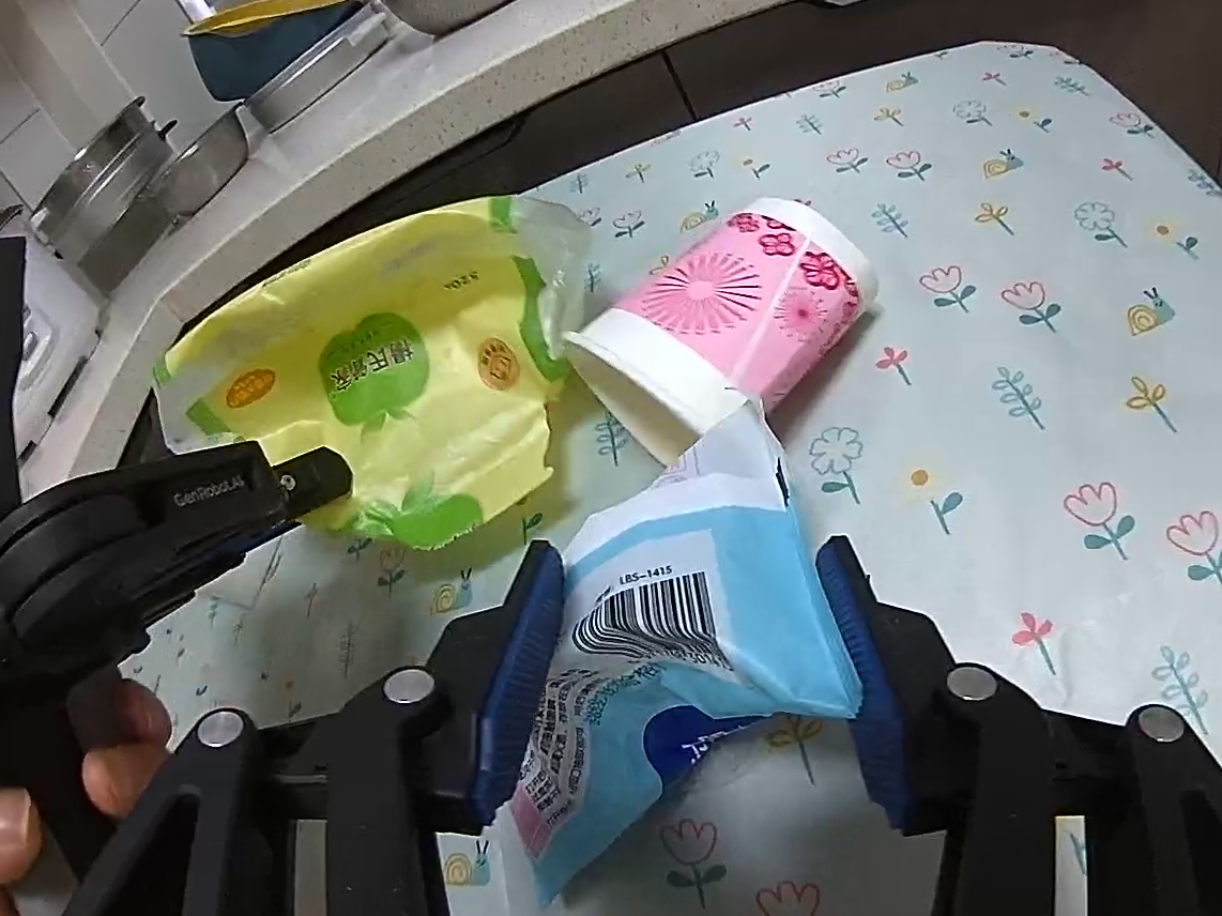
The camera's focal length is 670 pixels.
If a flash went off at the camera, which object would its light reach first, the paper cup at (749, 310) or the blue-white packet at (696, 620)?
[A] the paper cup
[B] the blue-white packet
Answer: B
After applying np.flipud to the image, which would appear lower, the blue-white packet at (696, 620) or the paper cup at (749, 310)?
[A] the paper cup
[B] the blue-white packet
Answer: A
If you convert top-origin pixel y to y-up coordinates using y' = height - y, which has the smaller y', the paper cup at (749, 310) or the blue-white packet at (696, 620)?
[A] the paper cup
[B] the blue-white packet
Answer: B
